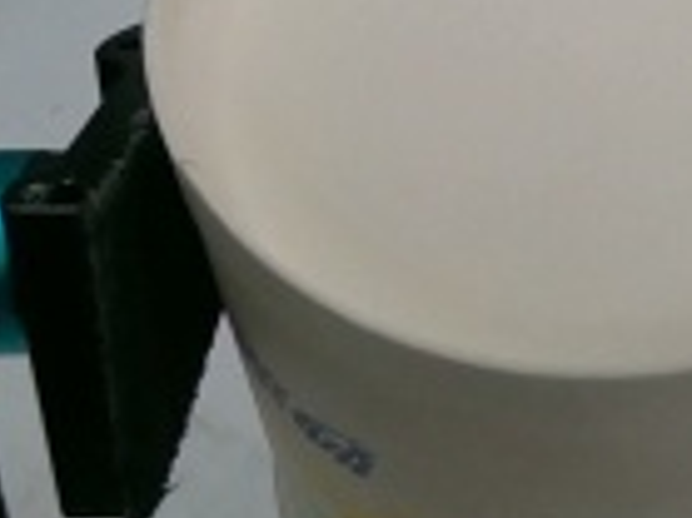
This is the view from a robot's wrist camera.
Q: Need depth of the spot at [614, 341] from the camera.
A) 7.1 cm
B) 14.9 cm
A: A
Q: Need depth of the spot at [654, 435] from the camera.
A) 4.0 cm
B) 7.2 cm
C) 12.9 cm
D) 2.2 cm
A: B
Q: Need depth of the spot at [560, 97] from the camera.
A) 5.5 cm
B) 3.7 cm
C) 8.1 cm
D) 11.9 cm
A: C
Q: Need depth of the spot at [525, 301] from the camera.
A) 0.9 cm
B) 3.6 cm
C) 1.8 cm
D) 7.3 cm
A: D
Q: Need depth of the spot at [311, 445] from the camera.
A) 14.0 cm
B) 9.1 cm
C) 5.9 cm
D) 21.5 cm
A: B
Q: Need depth of the spot at [445, 490] from the camera.
A) 4.2 cm
B) 16.0 cm
C) 31.3 cm
D) 8.2 cm
A: D
Q: Tell me if the spot at [336, 505] is beyond 20 cm from the camera.
A) No
B) Yes
A: A
